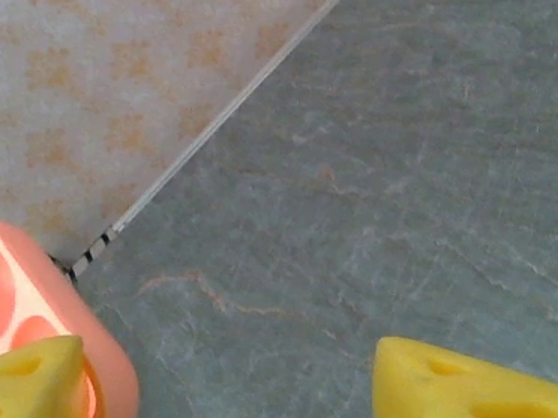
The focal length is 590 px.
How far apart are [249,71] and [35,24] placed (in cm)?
27.4

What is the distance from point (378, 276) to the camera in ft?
1.494

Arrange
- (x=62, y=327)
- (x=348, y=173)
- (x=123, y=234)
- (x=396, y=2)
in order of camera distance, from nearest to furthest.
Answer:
1. (x=62, y=327)
2. (x=348, y=173)
3. (x=396, y=2)
4. (x=123, y=234)

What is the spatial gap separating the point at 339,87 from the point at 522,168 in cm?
20.8

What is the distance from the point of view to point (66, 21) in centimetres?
60.1

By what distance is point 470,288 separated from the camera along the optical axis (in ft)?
1.355

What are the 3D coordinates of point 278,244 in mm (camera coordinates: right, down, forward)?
(-2, 31, 524)

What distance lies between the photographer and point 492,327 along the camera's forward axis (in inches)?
15.49

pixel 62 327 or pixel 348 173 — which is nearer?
pixel 62 327

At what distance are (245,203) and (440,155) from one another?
19.2 centimetres

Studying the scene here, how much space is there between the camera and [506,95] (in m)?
0.471

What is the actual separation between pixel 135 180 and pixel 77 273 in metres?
0.138

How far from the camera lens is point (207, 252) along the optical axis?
57.0 centimetres

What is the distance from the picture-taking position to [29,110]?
62.9cm

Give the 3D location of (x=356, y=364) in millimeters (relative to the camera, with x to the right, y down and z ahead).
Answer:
(53, 108, 431)

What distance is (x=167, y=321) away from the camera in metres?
0.554

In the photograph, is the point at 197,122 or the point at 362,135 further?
the point at 197,122

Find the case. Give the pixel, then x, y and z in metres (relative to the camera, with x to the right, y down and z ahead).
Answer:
[33,318], at (-0.043, 0.019, 0.103)
